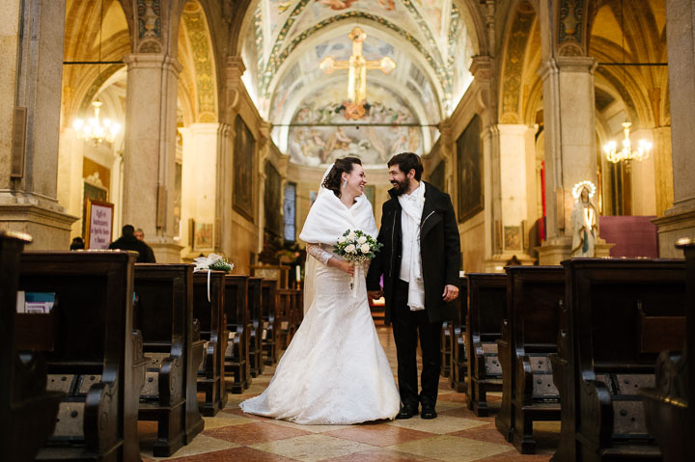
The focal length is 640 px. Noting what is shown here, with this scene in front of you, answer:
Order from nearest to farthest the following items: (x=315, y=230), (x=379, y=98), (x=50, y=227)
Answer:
(x=315, y=230) → (x=50, y=227) → (x=379, y=98)

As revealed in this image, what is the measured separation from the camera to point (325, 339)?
4648 millimetres

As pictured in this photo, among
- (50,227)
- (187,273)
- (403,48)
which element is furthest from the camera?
(403,48)

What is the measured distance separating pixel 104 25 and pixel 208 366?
1345cm

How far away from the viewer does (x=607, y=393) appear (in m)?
2.65

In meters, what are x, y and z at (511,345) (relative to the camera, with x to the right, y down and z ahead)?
(1.04, 0.73, 4.07)

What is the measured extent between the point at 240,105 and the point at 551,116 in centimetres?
898

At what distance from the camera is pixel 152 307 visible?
4.28 m

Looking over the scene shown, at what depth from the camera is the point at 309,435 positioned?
4012 mm

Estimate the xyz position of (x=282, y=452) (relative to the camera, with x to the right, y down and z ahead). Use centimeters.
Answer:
(-36, 123, 354)

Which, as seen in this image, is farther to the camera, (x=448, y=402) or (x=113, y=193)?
(x=113, y=193)

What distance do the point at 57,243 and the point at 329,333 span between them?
2.82 meters

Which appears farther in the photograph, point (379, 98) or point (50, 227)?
point (379, 98)

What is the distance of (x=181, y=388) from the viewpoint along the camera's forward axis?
4012 mm

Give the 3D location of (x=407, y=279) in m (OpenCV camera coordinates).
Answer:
(0.44, 0.35, 4.67)

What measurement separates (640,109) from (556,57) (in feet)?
26.2

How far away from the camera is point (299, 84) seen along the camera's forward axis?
88.4ft

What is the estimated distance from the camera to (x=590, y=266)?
2.88 m

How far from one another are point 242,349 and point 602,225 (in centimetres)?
1043

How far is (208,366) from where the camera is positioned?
16.3ft

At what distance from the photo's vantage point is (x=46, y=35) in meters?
5.83

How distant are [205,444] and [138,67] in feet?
27.9

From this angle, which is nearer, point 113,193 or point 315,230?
point 315,230
